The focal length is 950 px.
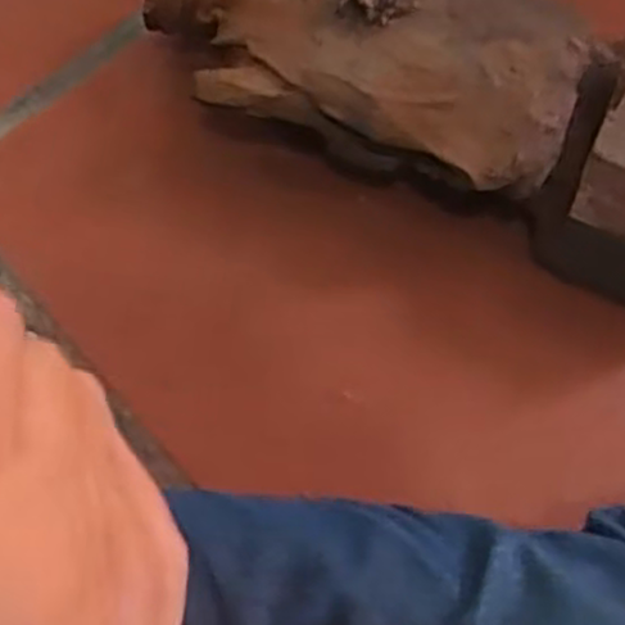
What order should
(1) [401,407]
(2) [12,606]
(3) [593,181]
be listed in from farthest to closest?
(1) [401,407], (3) [593,181], (2) [12,606]

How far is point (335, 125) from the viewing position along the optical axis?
1.722ft

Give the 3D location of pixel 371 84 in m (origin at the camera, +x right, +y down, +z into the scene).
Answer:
(0.032, -0.125, 0.517)

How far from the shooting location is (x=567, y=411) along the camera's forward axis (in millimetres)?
537

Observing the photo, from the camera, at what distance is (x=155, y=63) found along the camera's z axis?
0.614 meters

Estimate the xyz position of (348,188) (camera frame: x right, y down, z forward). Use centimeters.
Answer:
(2.2, -7.7, 58.7)

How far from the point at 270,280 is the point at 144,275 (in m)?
0.075

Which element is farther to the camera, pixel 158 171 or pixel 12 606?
pixel 158 171

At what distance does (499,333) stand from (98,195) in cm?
25.4

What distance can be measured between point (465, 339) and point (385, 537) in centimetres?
23.0

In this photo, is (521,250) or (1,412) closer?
(1,412)

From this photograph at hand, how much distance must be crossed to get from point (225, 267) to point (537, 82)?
20.8 cm

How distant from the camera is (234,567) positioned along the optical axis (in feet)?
1.077

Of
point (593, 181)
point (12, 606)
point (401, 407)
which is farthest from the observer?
point (401, 407)

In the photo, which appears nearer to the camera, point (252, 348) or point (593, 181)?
point (593, 181)

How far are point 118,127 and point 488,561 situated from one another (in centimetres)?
37.3

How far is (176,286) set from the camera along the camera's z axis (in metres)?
0.567

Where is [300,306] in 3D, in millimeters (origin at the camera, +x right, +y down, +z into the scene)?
(-7, -4, 568)

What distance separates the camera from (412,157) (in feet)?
1.722

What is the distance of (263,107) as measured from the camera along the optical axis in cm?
53.6

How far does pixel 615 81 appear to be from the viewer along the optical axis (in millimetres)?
515

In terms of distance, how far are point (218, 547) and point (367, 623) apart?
56 mm

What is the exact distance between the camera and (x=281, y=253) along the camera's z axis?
0.576 meters
